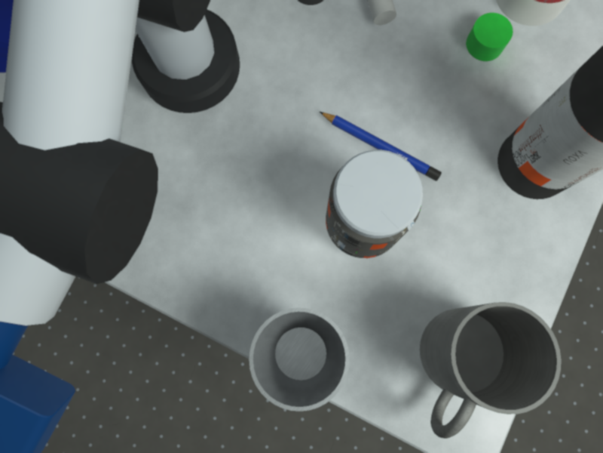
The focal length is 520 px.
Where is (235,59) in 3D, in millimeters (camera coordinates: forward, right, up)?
(527, -66, 168)

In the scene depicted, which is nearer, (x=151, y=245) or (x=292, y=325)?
(x=292, y=325)

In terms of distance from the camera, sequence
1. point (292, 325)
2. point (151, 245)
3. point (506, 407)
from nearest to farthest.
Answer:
point (506, 407) → point (292, 325) → point (151, 245)

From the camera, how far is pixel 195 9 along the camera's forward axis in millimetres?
411

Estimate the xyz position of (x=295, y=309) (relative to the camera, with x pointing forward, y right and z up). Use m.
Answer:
(0.412, -0.005, -0.065)

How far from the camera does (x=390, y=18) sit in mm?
558

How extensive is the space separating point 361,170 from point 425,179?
141 millimetres

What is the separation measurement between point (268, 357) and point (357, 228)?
14.7 cm

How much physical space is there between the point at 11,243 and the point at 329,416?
107.9 cm

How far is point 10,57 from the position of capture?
10.90 inches

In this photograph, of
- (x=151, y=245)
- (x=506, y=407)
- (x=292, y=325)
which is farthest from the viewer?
(x=151, y=245)

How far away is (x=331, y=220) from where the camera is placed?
0.454 metres

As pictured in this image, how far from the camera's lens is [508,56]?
1.831ft

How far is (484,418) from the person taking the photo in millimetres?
487

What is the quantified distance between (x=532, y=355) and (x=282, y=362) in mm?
219

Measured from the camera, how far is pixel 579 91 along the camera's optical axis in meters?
0.374

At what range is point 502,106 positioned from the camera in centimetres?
54.7

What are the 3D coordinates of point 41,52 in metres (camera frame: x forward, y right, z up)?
(0.267, -0.132, 0.088)

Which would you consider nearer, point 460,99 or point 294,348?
point 294,348

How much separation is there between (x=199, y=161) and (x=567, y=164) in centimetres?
34.1

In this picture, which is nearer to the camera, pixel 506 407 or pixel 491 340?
pixel 506 407

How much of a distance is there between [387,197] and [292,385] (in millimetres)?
188

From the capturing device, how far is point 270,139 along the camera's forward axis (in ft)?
1.781
